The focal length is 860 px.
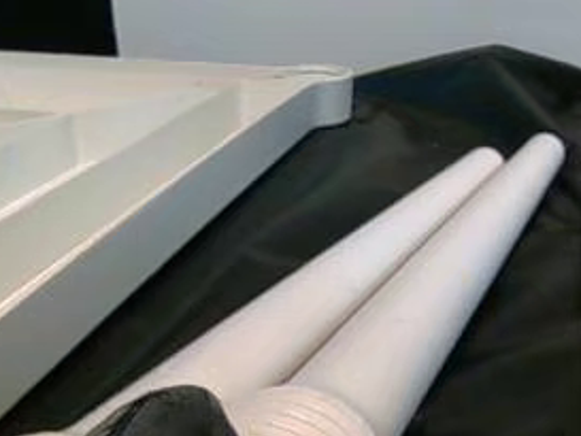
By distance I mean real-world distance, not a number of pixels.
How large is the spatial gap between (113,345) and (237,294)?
0.169 feet

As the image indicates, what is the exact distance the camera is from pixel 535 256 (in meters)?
0.341

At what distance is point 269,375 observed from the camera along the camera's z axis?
8.49 inches

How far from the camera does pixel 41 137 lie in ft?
1.428

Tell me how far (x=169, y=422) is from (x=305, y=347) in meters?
0.148

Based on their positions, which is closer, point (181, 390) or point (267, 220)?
point (181, 390)

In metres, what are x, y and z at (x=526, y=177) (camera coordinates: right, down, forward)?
(0.107, -0.019, 0.388)

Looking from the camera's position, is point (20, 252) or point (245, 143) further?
point (245, 143)

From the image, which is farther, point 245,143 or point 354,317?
point 245,143

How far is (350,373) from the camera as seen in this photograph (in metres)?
0.205

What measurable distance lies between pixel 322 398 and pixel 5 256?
137 mm

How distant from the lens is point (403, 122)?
573 mm

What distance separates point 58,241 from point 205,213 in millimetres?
71

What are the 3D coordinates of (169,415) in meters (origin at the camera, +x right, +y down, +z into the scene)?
(-0.012, 0.020, 0.087)

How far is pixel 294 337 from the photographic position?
231 mm

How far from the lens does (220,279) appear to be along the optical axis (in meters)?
0.312

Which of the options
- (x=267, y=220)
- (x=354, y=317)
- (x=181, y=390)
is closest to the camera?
(x=181, y=390)

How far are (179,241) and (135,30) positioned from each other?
1.853 feet

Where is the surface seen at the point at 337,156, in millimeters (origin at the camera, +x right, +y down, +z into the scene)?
(26, -35, 486)

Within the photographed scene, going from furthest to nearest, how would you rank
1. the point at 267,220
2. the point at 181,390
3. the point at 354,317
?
the point at 267,220 > the point at 354,317 > the point at 181,390

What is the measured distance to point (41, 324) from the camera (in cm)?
24.5

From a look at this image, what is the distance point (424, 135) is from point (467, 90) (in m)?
0.097

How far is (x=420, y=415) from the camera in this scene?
224 mm
